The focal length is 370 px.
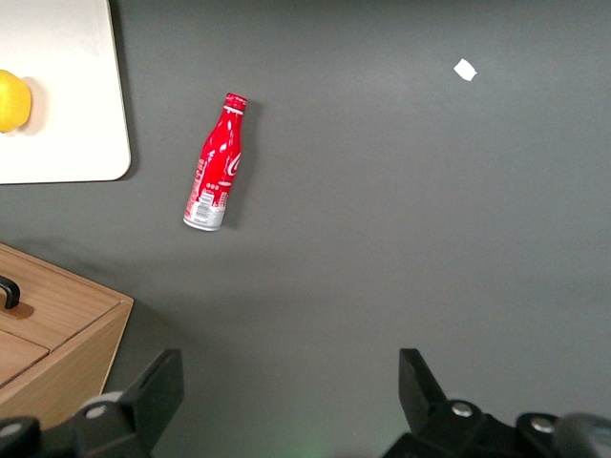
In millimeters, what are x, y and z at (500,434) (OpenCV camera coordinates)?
(49, 52, 93)

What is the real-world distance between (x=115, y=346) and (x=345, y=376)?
371mm

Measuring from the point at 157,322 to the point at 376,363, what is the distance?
361 mm

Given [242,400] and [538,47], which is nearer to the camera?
[538,47]

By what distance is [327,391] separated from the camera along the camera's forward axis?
0.609 meters

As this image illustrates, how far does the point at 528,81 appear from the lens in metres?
0.495

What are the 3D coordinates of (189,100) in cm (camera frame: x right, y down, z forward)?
(-17.0, -18.2, 51.5)

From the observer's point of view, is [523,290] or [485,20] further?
[523,290]

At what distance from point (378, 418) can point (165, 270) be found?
42.8cm

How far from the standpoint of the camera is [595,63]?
48.8cm

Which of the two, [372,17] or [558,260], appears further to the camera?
[558,260]

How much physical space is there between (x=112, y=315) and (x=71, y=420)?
49.3 cm

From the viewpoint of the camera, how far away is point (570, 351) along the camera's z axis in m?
0.579

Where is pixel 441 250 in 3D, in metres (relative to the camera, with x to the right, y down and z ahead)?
(0.197, 0.031, 0.549)

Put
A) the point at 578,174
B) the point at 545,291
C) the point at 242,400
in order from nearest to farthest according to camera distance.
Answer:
the point at 578,174 < the point at 545,291 < the point at 242,400

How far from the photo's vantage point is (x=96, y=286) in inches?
22.47

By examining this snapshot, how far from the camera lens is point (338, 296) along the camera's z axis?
571mm

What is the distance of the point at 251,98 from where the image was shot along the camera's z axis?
20.16 inches

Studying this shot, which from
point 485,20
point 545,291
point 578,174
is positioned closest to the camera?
point 485,20

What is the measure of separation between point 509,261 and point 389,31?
375mm

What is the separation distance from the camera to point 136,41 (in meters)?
0.501

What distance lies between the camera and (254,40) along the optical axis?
496 mm

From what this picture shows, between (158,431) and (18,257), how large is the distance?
586mm
